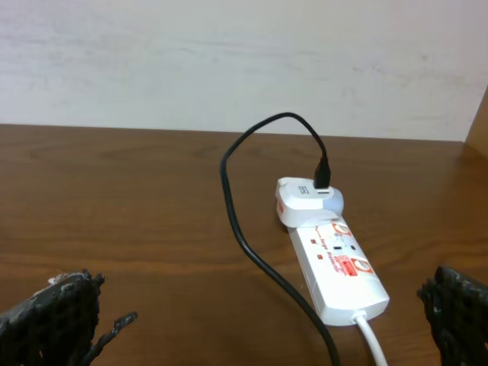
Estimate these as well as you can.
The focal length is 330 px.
With col = 1 - int(2 * x / width), which index would the socket near (342, 266) get, column 0 or column 1?
[1] column 0 [2] column 1
[1]
Should a person facing the camera turn right to look at the socket near (342, 266)?
[1] no [2] yes
[1]
